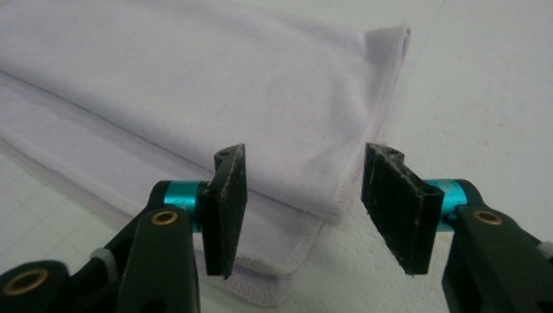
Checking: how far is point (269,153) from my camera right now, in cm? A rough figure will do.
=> 16 centimetres
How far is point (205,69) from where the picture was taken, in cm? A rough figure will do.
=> 21 centimetres
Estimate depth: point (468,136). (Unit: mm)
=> 176 millimetres
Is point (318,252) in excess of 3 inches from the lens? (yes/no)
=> yes
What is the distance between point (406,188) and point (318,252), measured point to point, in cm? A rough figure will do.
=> 7 centimetres
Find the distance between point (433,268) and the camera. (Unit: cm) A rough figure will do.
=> 13 centimetres
